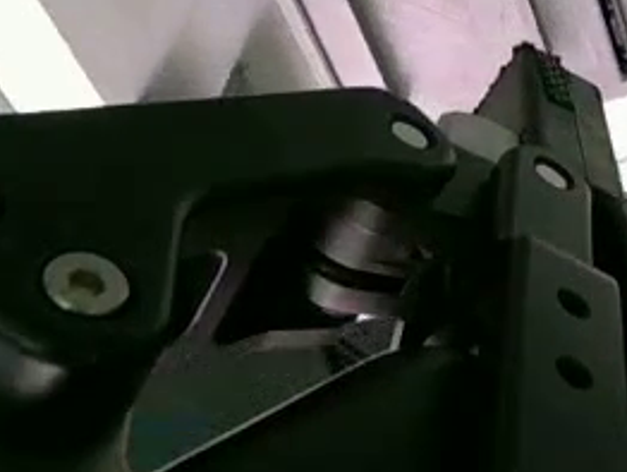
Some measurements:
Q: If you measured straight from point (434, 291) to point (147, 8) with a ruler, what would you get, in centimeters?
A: Approx. 19.3 cm.
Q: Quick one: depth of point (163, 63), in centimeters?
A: Approx. 29.3 cm.
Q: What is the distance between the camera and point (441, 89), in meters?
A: Approx. 0.283 m.
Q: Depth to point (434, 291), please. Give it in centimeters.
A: Approx. 11.5 cm.
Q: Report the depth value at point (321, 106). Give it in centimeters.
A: Approx. 11.5 cm.
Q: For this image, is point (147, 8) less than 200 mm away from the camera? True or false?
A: False.
